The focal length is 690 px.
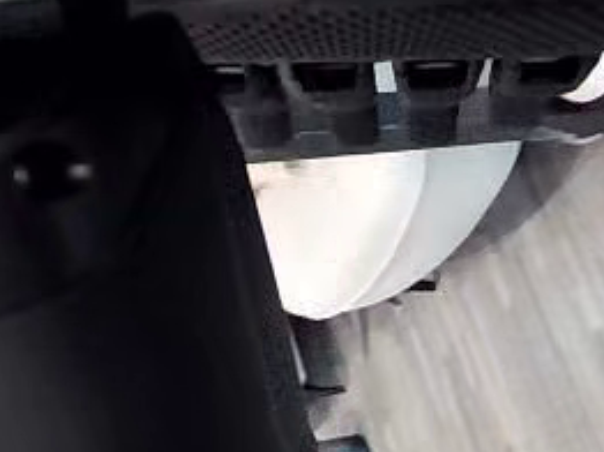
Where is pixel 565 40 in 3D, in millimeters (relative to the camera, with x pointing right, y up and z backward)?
(29, 20, -74)

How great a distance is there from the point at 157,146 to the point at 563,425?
1.21 m

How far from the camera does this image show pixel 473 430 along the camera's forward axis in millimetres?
1401

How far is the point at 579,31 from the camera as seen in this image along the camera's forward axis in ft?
0.23

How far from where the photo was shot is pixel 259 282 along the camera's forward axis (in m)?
0.07

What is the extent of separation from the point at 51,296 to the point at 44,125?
1.2cm

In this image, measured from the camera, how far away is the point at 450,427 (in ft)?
4.92

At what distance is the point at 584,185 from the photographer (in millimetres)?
1016

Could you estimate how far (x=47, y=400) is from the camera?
0.05 meters

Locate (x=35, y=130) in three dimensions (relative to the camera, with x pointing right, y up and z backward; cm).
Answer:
(-1.8, 0.7, -5.0)

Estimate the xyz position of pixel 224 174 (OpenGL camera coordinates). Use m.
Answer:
(-0.007, 0.005, -0.068)

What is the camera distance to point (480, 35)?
71mm

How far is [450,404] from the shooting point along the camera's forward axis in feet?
4.88

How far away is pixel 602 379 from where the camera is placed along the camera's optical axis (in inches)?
40.20
